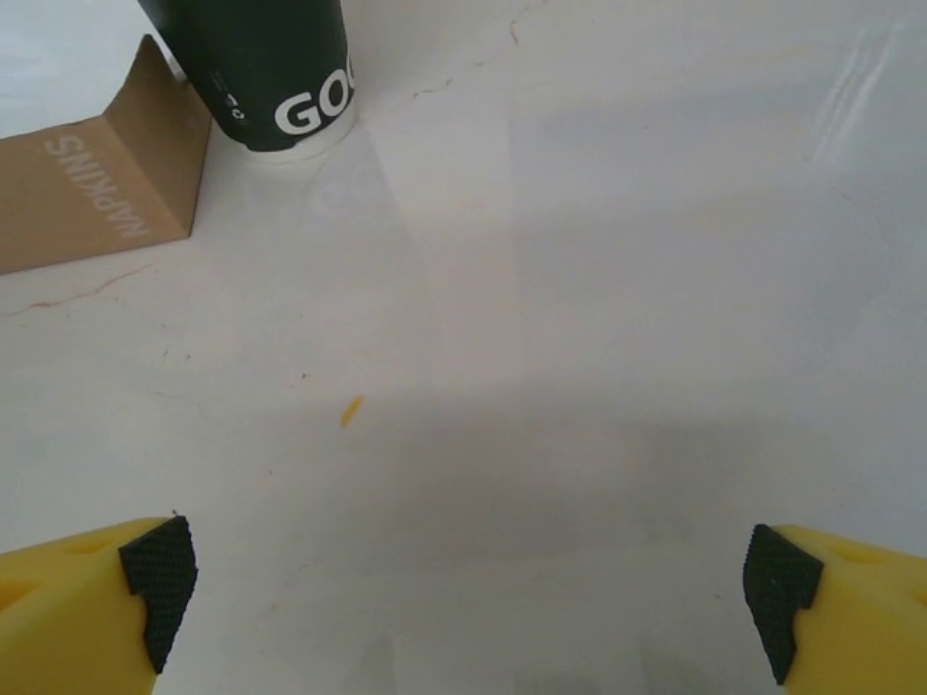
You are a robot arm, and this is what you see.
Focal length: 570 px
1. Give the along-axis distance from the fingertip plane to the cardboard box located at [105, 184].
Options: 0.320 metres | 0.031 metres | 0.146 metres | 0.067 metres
0.146 metres
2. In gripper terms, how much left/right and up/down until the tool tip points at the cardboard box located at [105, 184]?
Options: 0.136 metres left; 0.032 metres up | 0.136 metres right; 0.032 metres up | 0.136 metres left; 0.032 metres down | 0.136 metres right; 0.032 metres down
0.136 metres left; 0.032 metres up
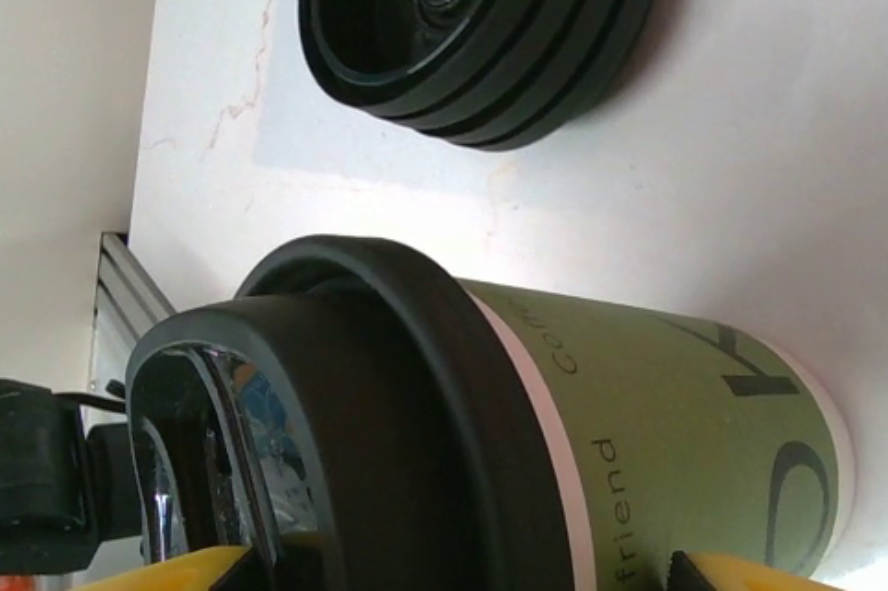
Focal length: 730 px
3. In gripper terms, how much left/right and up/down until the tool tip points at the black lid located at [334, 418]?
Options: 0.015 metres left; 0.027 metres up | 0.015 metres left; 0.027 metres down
0.015 metres left; 0.027 metres up
